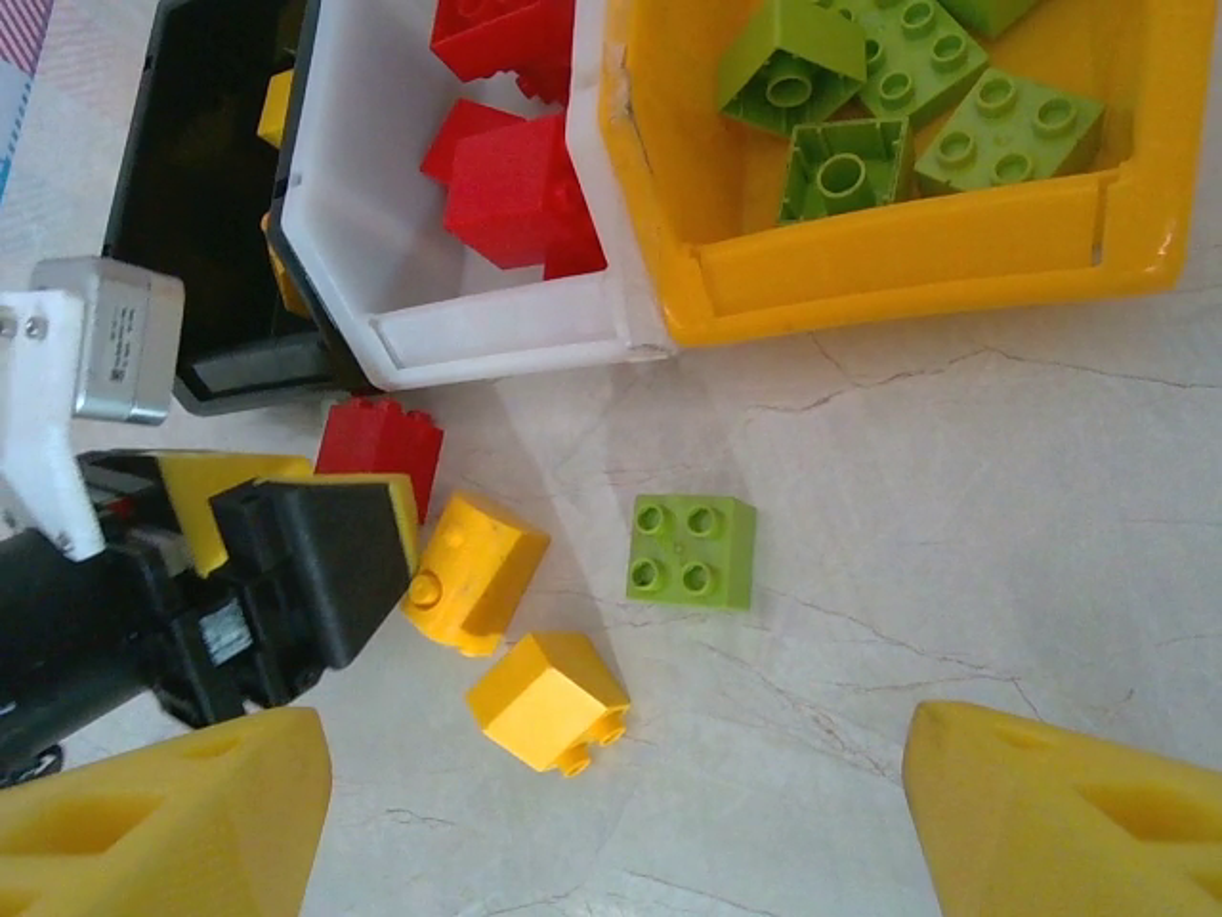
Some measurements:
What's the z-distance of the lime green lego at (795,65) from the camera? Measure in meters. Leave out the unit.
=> 0.213
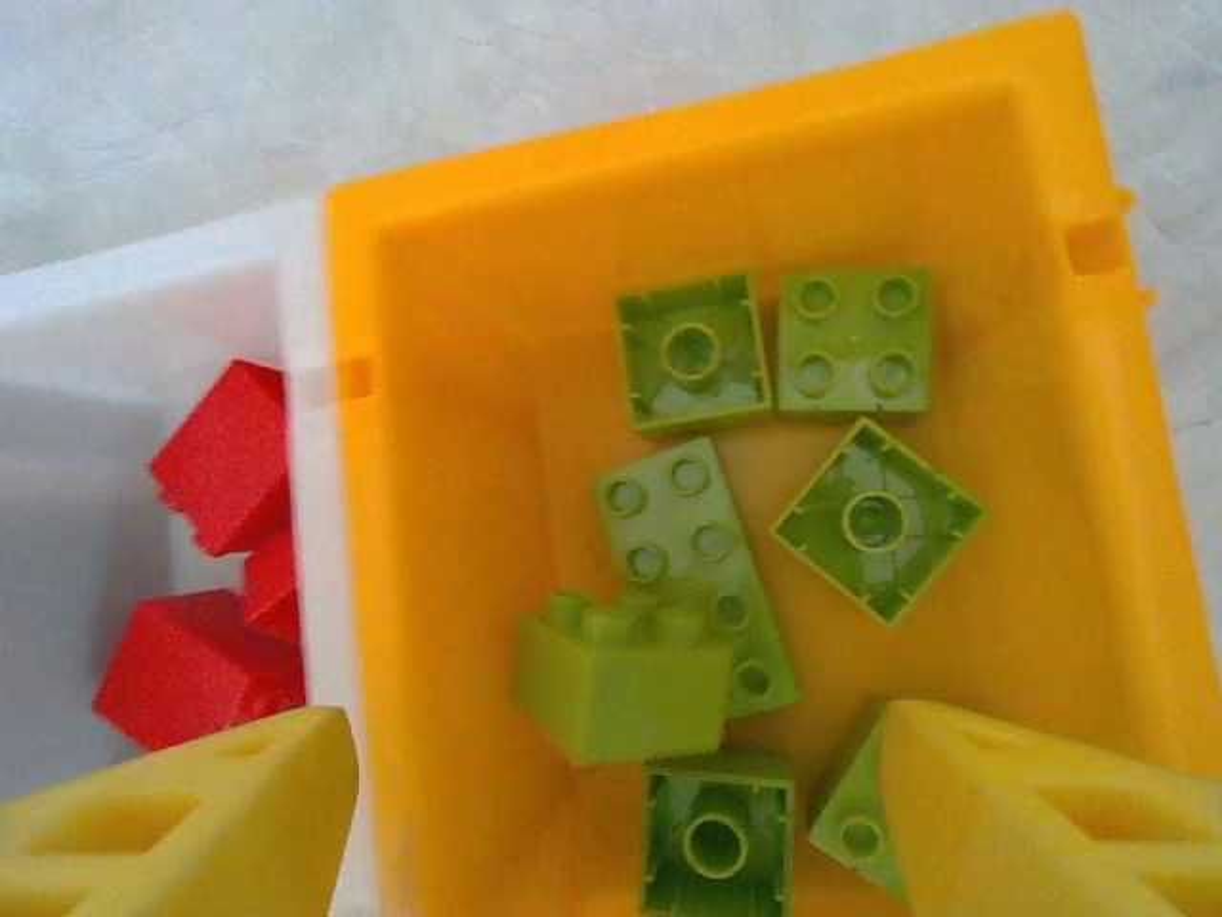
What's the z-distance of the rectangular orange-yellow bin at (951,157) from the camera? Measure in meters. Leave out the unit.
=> 0.113
